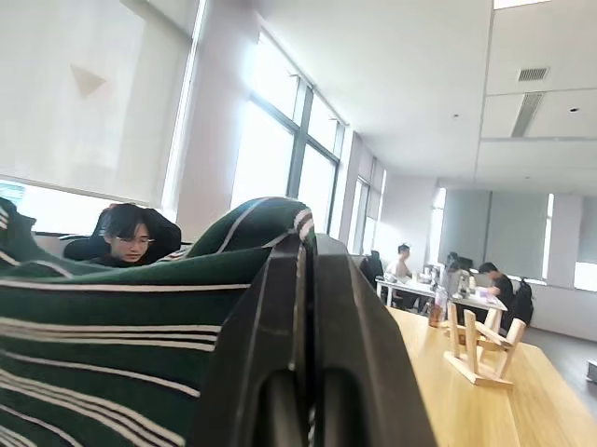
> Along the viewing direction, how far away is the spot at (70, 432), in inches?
4.9
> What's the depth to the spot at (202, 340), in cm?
10.8
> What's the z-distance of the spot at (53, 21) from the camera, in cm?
141.2
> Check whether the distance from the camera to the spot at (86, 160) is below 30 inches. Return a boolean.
False
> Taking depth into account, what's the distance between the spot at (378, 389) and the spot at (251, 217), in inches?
3.0
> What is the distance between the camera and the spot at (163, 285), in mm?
115
